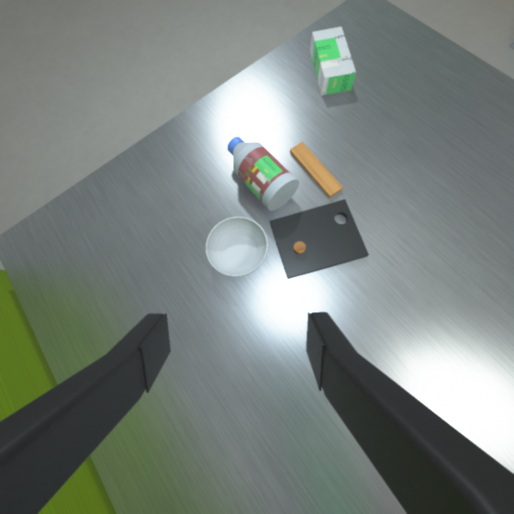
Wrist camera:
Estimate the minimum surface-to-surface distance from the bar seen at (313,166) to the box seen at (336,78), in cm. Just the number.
11.4

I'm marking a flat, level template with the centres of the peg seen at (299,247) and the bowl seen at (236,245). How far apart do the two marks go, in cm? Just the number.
9.3

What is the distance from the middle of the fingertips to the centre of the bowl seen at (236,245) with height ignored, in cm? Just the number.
12.3

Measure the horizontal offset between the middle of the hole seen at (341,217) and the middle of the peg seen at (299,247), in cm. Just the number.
8.3

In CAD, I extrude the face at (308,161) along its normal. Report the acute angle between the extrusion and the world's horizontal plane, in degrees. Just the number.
89

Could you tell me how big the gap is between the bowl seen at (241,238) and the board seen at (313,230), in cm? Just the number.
1.8

